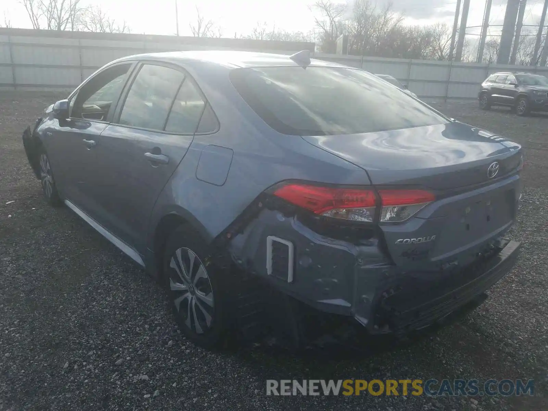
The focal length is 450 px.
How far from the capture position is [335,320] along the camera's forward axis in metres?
1.98

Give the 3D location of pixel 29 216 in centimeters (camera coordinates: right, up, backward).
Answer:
(-263, -12, -486)

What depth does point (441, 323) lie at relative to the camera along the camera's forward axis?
7.23ft

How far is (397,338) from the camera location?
2.00m

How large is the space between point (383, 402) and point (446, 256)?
86cm

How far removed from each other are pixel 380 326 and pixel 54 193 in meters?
4.11

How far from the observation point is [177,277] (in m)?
2.74

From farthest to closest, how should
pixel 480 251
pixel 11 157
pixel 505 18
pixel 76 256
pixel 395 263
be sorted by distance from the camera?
1. pixel 505 18
2. pixel 11 157
3. pixel 76 256
4. pixel 480 251
5. pixel 395 263

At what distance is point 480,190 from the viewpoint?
222 cm

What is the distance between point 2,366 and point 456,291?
2.49 meters

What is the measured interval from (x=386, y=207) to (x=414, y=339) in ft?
2.24

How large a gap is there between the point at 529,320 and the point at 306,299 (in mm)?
1951

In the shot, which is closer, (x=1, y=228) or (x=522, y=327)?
(x=522, y=327)

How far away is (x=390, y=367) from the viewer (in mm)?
2604

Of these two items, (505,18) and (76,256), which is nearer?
(76,256)

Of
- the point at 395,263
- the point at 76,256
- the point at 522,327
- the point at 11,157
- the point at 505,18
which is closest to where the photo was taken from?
the point at 395,263

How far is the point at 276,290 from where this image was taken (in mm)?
2080

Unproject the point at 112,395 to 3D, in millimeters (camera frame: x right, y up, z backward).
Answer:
(-841, -991, -2352)

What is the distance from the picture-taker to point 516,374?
101 inches

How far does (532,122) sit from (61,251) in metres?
17.3

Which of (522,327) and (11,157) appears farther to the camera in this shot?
(11,157)

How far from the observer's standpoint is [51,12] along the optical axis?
144ft

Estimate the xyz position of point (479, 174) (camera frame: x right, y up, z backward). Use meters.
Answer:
(0.99, 0.15, -2.18)
